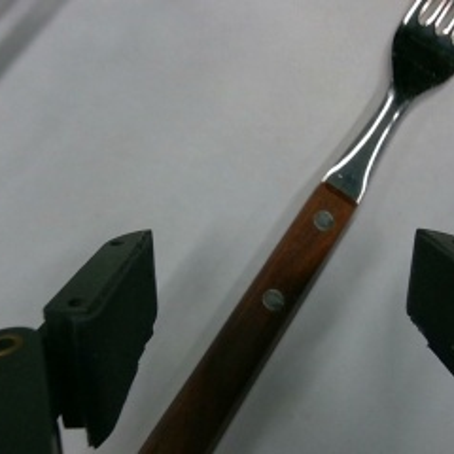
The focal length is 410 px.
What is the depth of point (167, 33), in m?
0.133
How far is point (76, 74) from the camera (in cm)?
13.0
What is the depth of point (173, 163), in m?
0.128
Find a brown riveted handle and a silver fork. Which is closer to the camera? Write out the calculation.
Brown riveted handle: at (197, 417), depth ≈ 11.2 cm
Silver fork: at (441, 27), depth ≈ 13.6 cm
Comparison: 11.2 < 13.6
Closer to the camera: brown riveted handle
